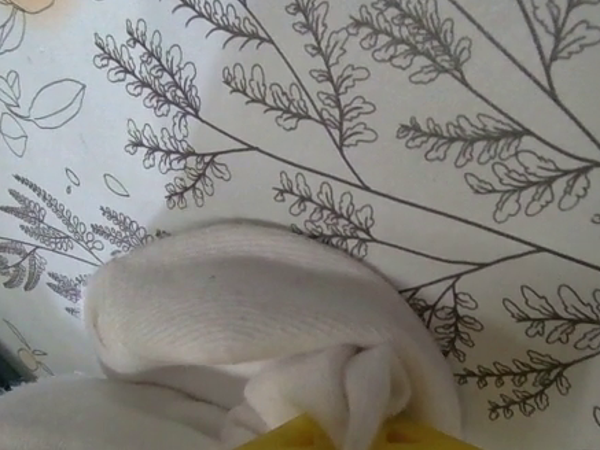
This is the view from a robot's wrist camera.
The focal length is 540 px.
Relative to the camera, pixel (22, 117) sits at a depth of 122 millimetres.
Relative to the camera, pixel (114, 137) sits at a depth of 108 millimetres.
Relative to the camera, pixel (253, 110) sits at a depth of 89 millimetres.
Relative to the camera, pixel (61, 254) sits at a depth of 134 millimetres.
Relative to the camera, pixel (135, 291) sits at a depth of 104 millimetres.
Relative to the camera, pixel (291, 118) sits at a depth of 85 millimetres.
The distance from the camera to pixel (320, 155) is 85 millimetres.
